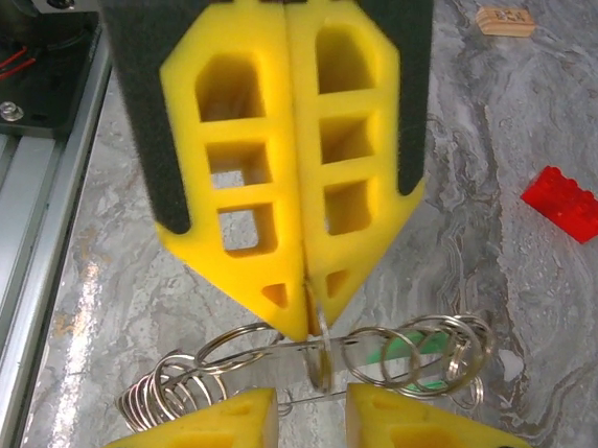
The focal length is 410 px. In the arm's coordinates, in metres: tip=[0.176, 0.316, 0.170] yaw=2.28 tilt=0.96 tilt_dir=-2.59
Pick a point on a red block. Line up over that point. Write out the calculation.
Red block: pixel (554, 195)
Spot straight below the gripper: (250, 446)
Error right in the image ≈ 0.232 m
Error up in the image ≈ 0.182 m
Image right, in the arm's axes = (cos(yaw), sin(yaw)) = (cos(2.28), sin(2.28)) = (-0.651, 0.759)
Image up, in the arm's axes = (-sin(yaw), cos(yaw)) = (-0.759, -0.651)
Move = error right · image right + error up · image up = 0.232 · (-0.651, 0.759) + 0.182 · (-0.759, -0.651) = (-0.289, 0.058) m
Target = tip + move = (0.176, 0.316) + (-0.289, 0.058) = (-0.113, 0.374) m
Length of the move = √((-0.289)² + 0.058²) = 0.295 m
Already lined up (within 0.02 m)? 0.295 ≥ 0.02, so no
